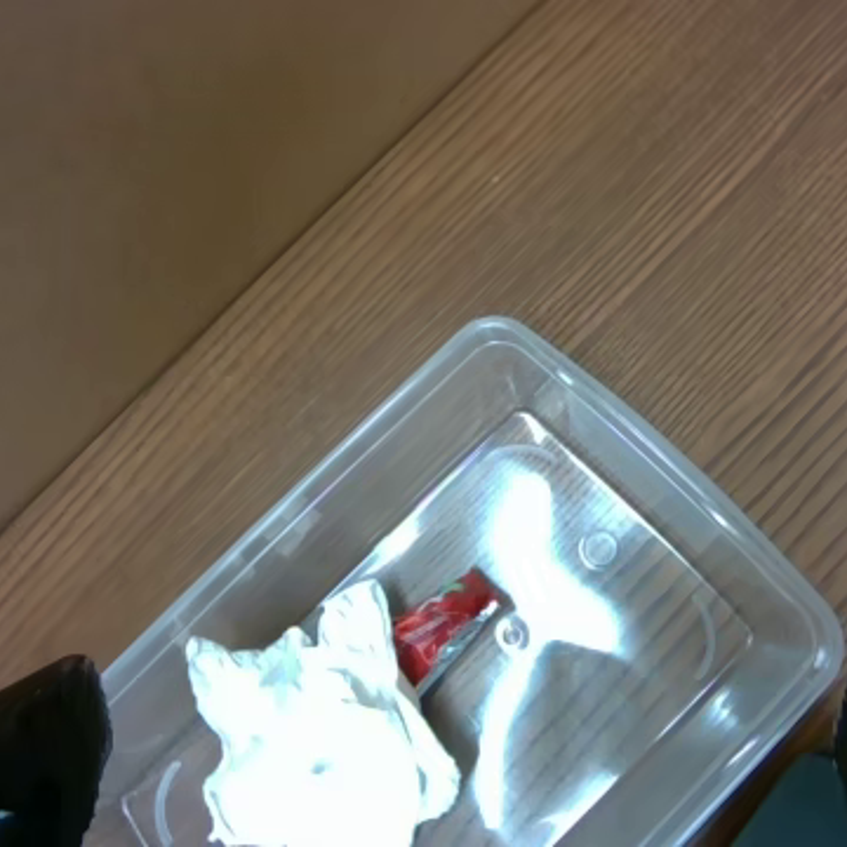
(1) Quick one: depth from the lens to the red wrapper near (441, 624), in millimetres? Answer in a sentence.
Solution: Relative to the camera, the red wrapper near (441, 624) sits at a depth of 338mm.
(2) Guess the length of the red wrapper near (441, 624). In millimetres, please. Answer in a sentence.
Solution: The longest measurement of the red wrapper near (441, 624) is around 55mm.
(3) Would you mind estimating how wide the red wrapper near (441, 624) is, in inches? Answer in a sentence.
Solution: The red wrapper near (441, 624) measures 1.1in across.
